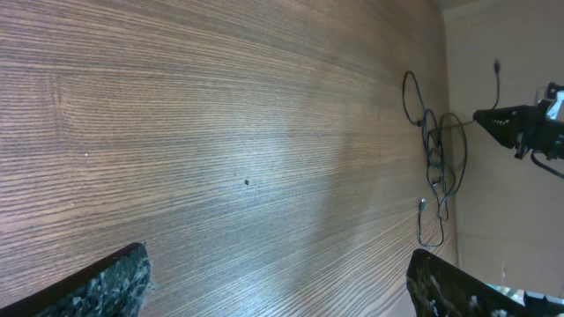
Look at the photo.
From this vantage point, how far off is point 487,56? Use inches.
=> Approximately 30 in.
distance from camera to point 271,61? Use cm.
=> Approximately 32 cm.
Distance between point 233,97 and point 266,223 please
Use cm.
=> Approximately 13 cm.
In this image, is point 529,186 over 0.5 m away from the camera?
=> Yes.
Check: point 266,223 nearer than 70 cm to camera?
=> Yes.
